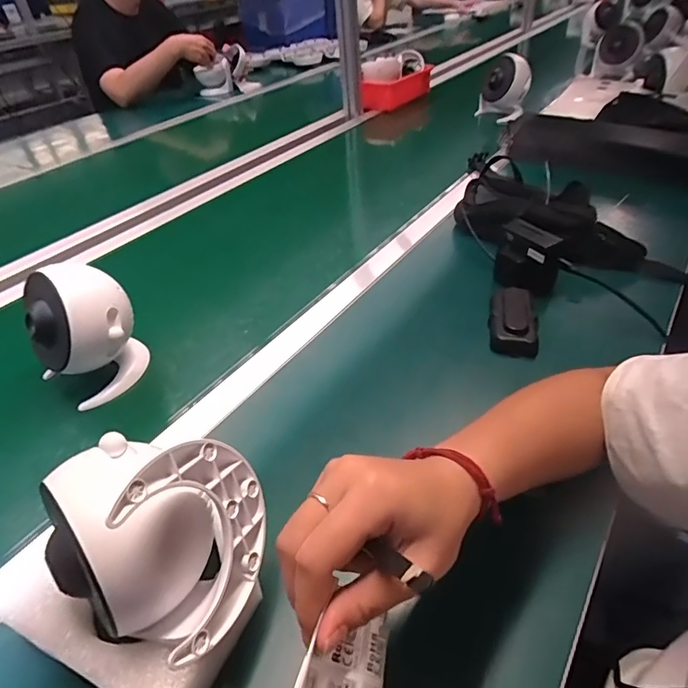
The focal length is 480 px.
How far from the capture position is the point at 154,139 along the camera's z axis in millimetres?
1687

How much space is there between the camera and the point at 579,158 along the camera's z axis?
0.857 m

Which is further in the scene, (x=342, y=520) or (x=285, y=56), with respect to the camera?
(x=285, y=56)

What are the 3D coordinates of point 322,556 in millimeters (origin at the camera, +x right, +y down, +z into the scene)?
(-10, 94, 212)

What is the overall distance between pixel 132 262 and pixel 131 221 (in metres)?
0.095

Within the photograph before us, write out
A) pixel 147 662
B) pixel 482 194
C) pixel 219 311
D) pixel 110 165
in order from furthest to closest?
pixel 110 165, pixel 219 311, pixel 482 194, pixel 147 662

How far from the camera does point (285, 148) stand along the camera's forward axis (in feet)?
3.748

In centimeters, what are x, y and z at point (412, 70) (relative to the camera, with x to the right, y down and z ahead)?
(20.1, -80.4, 140.9)

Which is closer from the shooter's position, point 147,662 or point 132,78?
point 147,662

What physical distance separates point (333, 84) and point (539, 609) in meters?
1.954

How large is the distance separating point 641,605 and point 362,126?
127.4 centimetres

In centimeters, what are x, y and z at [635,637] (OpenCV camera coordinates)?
(55.1, 55.4, 90.4)

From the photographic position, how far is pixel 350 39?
44.71 inches

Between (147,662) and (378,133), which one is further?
(378,133)

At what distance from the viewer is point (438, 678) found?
0.333 m

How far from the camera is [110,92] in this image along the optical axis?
5.203ft

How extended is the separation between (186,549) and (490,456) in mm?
218

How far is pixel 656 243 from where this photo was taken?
0.802 m

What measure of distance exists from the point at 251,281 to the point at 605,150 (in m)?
0.699

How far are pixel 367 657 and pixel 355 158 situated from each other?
1336 millimetres

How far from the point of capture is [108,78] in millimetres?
1553

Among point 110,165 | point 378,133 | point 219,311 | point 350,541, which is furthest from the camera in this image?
point 110,165

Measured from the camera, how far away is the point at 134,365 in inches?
22.03
